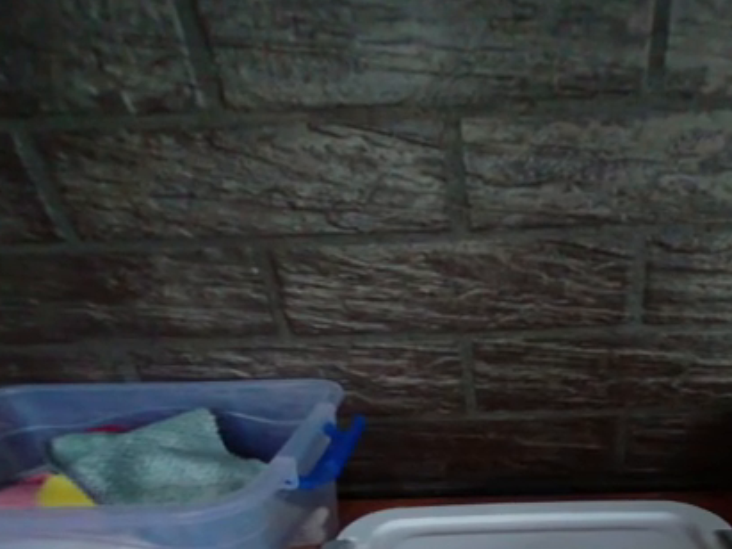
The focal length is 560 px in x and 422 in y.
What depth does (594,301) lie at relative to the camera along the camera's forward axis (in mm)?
469

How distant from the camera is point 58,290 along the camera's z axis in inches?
22.33

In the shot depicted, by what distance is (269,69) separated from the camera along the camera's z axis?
48.2 centimetres

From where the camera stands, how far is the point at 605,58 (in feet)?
1.42

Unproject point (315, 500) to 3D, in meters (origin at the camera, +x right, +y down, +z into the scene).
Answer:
(-0.050, 0.267, 0.482)

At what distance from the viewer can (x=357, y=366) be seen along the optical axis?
52.8 centimetres

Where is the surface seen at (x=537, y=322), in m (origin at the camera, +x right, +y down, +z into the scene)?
(0.149, 0.051, 0.484)

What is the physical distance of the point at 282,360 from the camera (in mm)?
542

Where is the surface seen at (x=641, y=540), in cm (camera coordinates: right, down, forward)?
(15.3, 19.5, 25.8)

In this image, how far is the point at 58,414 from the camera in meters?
0.56

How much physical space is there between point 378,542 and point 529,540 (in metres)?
0.09

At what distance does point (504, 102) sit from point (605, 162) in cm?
9.0

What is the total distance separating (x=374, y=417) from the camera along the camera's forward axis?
0.54 meters

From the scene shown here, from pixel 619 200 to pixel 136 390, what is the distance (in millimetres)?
467

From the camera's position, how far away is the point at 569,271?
1.541ft
